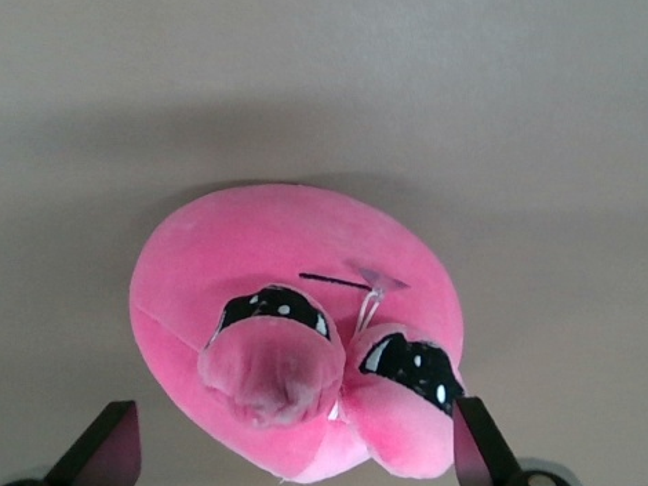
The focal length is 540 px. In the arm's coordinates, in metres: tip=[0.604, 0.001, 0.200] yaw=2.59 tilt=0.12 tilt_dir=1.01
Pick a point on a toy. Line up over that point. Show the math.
Toy: at (297, 319)
Spot straight below the gripper: (300, 376)
Error right in the picture ~ -0.002 m
Error up in the picture ~ 0.013 m
Picture right, in the arm's axes = (cos(yaw), sin(yaw)) = (cos(2.59), sin(2.59)) = (-0.852, 0.524)
Picture up, in the arm's axes = (-sin(yaw), cos(yaw)) = (-0.524, -0.852)
Move = error right * picture right + error up * picture up = -0.002 * (-0.852, 0.524) + 0.013 * (-0.524, -0.852) = (-0.005, -0.012) m
Goal = tip + move = (0.604, 0.001) + (-0.005, -0.012) = (0.599, -0.011) m
Length of the move = sqrt((-0.005)**2 + (-0.012)**2) = 0.013 m
Already lined up (within 0.02 m)? 0.013 < 0.02, so yes
